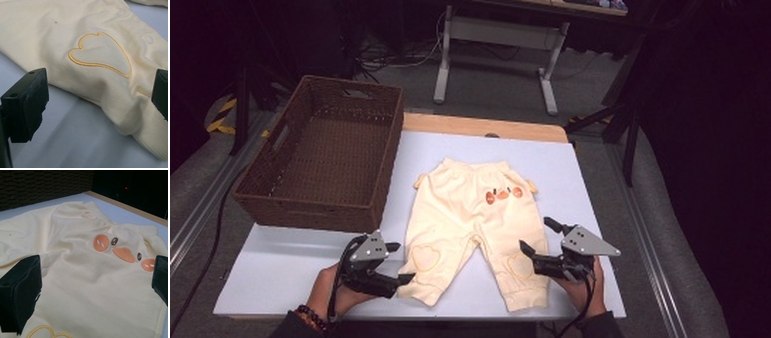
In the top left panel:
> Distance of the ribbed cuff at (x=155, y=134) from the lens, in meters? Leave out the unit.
0.098
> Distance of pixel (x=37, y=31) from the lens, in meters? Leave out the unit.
0.153
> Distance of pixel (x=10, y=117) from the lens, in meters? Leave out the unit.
0.070
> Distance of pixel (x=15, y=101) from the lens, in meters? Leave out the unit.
0.069
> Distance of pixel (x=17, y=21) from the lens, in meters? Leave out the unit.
0.158
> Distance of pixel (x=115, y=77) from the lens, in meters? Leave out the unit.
0.102
